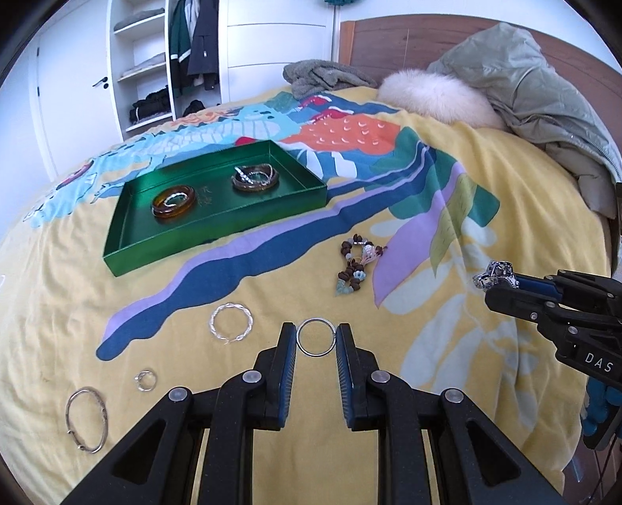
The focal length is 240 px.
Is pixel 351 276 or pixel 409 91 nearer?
pixel 351 276

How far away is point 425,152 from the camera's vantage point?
1.147ft

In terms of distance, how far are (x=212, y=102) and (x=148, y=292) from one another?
175.5 cm

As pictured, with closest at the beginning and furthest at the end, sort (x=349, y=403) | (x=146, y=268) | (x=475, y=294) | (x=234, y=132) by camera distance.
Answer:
1. (x=349, y=403)
2. (x=475, y=294)
3. (x=146, y=268)
4. (x=234, y=132)

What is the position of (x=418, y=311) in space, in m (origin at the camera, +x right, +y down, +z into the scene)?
(0.100, 0.055, 0.208)

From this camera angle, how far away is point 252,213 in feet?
0.921

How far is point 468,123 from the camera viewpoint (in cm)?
36.9

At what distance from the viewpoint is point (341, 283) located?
235 mm

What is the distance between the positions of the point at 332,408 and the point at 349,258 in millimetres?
151

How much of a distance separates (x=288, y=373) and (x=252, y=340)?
0.118 m

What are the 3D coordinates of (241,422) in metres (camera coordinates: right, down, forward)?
(-0.020, 0.048, 0.055)

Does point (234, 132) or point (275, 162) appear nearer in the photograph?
point (275, 162)

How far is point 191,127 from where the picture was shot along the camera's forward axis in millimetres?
671

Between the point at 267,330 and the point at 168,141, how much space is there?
0.670m

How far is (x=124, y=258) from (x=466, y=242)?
407mm

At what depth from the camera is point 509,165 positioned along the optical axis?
245mm

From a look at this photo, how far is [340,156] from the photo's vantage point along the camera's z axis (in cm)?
41.1

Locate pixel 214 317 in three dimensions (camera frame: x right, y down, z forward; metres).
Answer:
(-0.087, 0.057, 0.202)

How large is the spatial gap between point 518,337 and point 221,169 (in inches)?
20.09

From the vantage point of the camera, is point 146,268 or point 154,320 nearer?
point 154,320

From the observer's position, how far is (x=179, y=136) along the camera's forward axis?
595mm

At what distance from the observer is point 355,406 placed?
0.217ft

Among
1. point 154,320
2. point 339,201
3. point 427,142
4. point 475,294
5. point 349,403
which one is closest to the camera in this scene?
point 349,403
